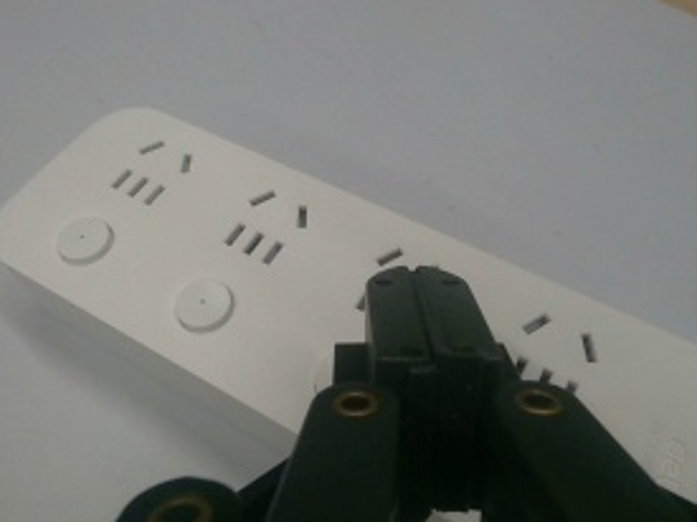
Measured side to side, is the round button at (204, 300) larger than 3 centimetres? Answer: No.
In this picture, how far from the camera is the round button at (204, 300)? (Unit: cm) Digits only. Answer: 14.2
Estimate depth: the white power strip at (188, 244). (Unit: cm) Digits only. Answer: 15.2
